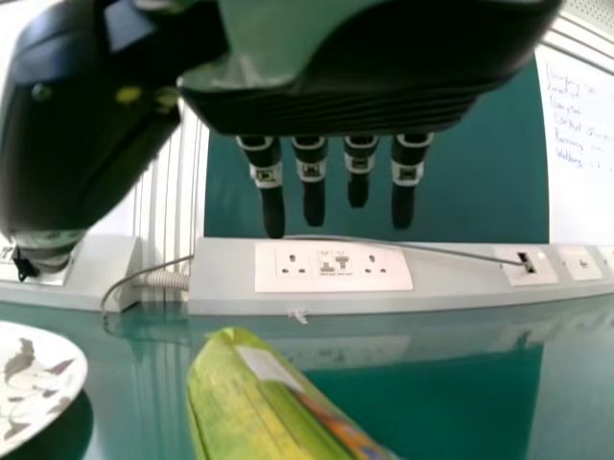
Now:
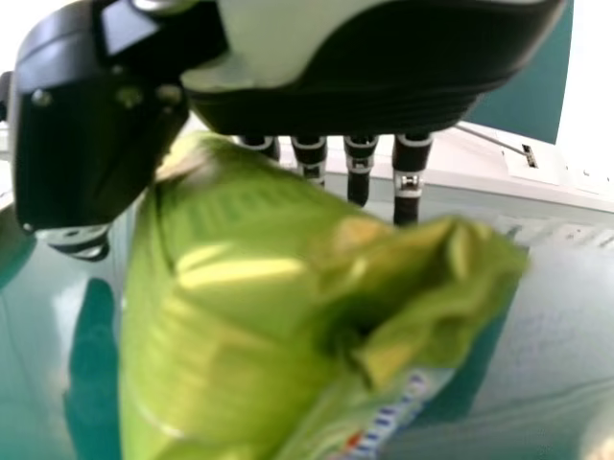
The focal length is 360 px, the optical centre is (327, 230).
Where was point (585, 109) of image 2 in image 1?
[571, 202]
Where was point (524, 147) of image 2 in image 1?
[520, 255]
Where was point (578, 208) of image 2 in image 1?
[581, 299]
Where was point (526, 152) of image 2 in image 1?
[523, 262]
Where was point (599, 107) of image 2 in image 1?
[583, 196]
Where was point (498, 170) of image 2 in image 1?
[498, 283]
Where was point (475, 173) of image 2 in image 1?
[478, 292]
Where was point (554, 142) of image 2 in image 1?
[547, 242]
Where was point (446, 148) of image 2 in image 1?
[447, 273]
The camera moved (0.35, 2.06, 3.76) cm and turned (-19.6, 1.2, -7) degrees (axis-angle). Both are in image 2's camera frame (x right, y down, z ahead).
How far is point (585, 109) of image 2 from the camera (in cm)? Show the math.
Match in image 1: (571, 202)
Lens distortion: too large to triangulate
Estimated depth ~ 58.6 cm
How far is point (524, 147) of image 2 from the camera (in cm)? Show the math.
Match in image 1: (520, 255)
Lens distortion: too large to triangulate
Estimated depth ~ 52.9 cm
